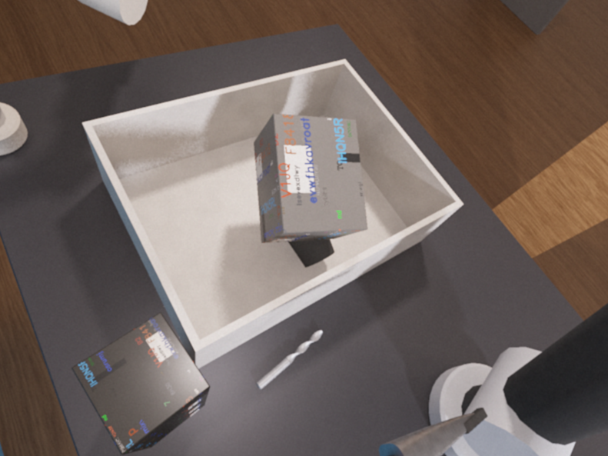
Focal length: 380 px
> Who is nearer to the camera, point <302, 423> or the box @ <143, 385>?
the box @ <143, 385>
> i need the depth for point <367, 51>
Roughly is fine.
2.12m
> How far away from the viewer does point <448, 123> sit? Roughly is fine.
2.00m
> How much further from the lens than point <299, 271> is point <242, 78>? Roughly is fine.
0.16m
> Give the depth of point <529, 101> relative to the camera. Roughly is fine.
2.28m
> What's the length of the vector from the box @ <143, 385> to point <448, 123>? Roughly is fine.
2.04m
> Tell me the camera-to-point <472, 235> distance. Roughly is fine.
0.67m
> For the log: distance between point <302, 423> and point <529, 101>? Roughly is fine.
2.46m
